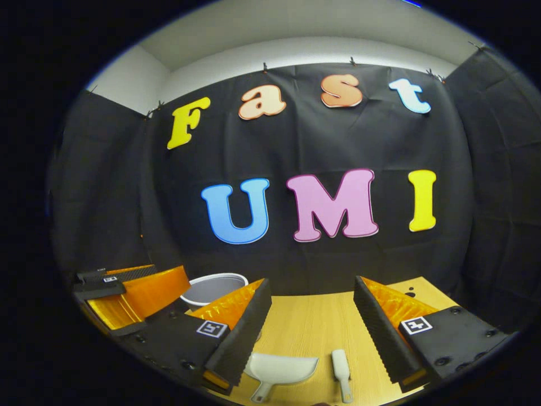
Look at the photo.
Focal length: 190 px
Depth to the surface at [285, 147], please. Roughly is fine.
504mm.
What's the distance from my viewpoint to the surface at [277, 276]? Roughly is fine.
574mm.
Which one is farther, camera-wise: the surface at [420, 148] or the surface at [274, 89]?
The surface at [274, 89].
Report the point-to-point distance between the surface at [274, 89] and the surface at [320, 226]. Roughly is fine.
530mm.
